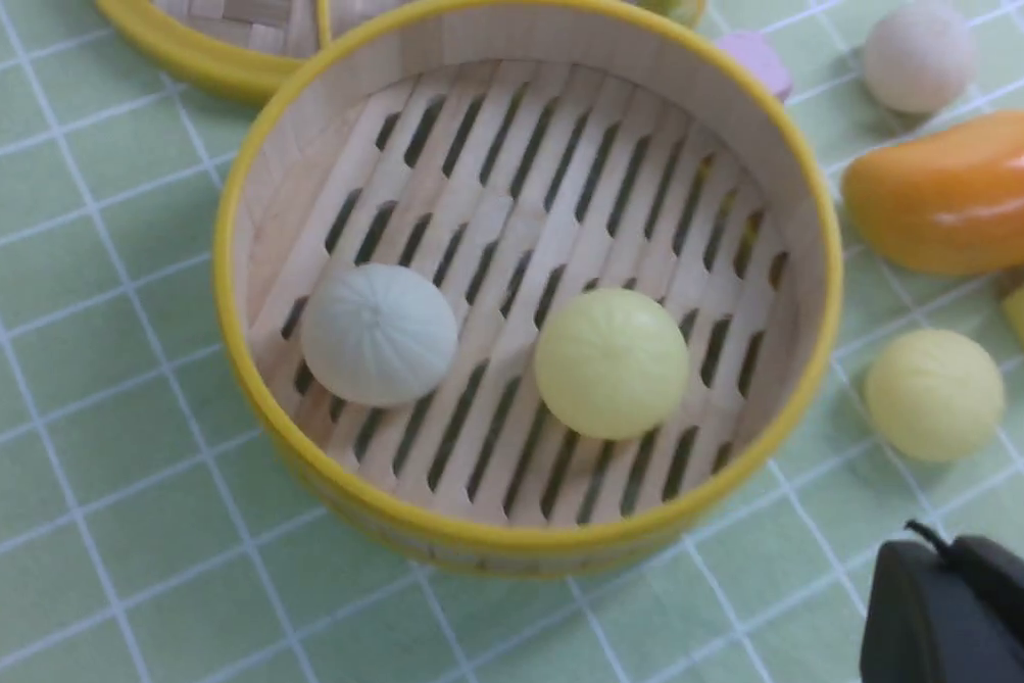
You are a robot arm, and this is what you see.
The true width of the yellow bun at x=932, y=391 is 0.05 meters.
